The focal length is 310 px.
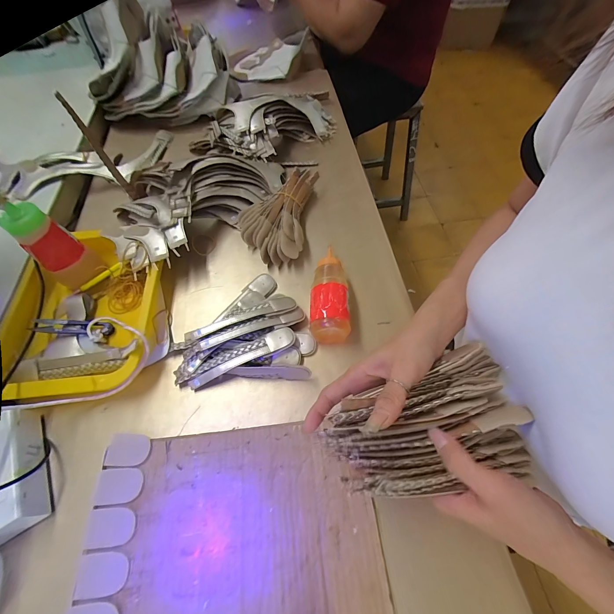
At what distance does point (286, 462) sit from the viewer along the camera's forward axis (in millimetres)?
331

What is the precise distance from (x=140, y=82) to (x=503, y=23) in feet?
8.220

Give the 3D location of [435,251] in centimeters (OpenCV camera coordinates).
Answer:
(57.0, -24.5, 135.9)

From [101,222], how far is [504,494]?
0.683m

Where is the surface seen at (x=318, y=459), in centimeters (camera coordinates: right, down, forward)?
(1.2, 16.5, 33.0)

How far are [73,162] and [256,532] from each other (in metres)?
0.676

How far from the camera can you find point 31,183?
21.19 inches

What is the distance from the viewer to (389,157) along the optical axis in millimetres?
1534

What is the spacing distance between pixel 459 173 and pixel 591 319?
1727mm

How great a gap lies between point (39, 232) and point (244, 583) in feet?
1.501

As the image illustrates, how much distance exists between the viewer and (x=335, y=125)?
636mm

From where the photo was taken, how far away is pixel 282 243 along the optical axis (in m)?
0.446

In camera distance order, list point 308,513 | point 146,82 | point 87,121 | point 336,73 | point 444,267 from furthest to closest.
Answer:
point 444,267
point 336,73
point 87,121
point 146,82
point 308,513

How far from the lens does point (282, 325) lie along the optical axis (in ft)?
1.299

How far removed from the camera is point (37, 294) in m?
0.445

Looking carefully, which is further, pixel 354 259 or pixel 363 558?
pixel 354 259

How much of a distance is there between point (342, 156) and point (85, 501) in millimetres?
646

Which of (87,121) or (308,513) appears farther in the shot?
(87,121)

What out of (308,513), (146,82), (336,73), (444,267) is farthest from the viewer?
(444,267)

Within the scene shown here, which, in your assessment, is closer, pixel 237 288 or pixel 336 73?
pixel 237 288

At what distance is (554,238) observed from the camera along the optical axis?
0.627 feet

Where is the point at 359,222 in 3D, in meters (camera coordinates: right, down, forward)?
(0.089, -0.142, 0.512)

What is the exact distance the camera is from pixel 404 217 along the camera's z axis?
1467mm
